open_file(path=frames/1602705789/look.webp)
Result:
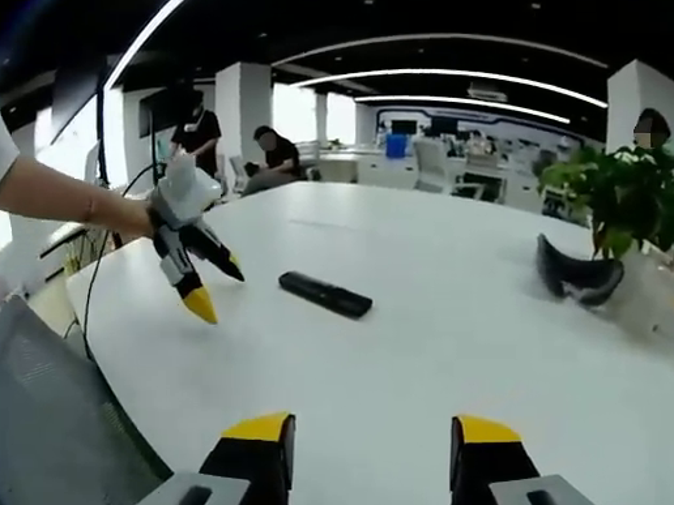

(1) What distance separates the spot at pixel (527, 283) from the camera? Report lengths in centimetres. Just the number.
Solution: 38.9
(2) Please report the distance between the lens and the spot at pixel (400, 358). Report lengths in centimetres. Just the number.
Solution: 26.4
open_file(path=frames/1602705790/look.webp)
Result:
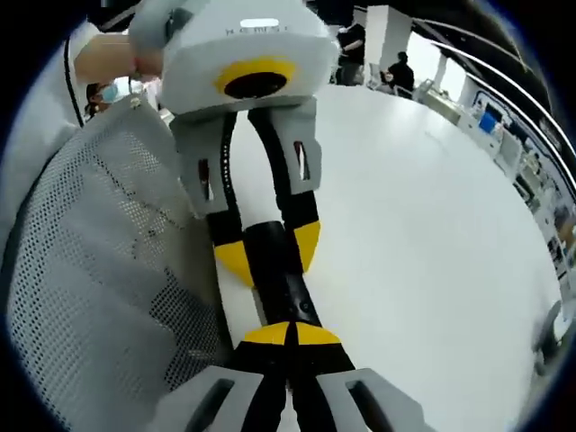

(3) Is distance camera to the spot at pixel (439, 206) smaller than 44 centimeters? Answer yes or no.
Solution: Yes
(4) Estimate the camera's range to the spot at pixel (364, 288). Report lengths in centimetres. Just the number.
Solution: 15.8
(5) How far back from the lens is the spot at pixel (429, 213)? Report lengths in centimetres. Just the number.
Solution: 21.6
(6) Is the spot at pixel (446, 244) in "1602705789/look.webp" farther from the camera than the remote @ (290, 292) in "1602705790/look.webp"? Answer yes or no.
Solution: Yes
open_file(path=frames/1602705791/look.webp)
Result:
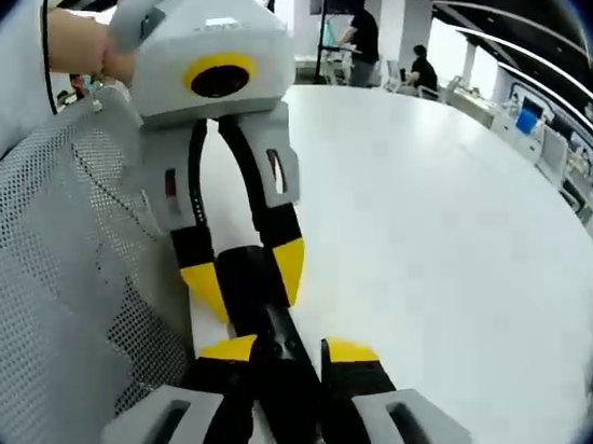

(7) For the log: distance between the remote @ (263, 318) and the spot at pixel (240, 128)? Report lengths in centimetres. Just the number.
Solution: 12.7
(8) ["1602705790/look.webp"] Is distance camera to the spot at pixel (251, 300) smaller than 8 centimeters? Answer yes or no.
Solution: No
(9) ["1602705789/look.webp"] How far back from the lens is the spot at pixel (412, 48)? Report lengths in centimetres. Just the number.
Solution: 262.7
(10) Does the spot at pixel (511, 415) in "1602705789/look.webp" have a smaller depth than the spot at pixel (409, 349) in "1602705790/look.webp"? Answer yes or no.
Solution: No
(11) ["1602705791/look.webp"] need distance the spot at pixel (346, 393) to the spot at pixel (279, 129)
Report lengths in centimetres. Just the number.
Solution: 14.7
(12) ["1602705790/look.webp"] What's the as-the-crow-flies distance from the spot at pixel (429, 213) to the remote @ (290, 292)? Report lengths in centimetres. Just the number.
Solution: 22.2
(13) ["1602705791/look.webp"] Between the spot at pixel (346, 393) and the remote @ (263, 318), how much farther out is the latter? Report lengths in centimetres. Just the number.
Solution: 8.6
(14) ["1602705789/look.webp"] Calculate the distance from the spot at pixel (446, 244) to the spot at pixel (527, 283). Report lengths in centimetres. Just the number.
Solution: 19.6
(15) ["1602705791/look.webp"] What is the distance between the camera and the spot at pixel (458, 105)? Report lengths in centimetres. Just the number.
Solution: 174.4
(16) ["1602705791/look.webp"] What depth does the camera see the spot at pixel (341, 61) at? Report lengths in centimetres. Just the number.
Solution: 161.6
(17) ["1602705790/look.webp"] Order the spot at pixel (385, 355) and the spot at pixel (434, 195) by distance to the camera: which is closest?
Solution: spot at pixel (385, 355)
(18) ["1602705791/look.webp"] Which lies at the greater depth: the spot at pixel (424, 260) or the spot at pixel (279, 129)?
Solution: spot at pixel (424, 260)
